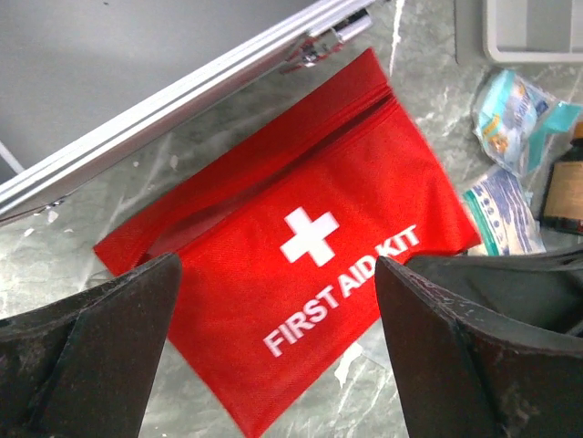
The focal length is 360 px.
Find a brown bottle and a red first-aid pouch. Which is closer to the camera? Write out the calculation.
Brown bottle: pixel (563, 201), depth ≈ 30.4 cm
Red first-aid pouch: pixel (278, 230), depth ≈ 20.0 cm
Compare the depths: 20.0 < 30.4
Answer: red first-aid pouch
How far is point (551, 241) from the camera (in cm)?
34.0
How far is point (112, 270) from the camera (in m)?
0.190
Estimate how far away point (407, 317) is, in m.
0.107
